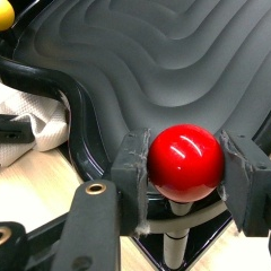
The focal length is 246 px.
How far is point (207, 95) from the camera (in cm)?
15.1
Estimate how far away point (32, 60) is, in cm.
22.5
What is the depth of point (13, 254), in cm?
5.0
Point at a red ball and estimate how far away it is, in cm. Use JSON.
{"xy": [184, 163], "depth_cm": 8.5}
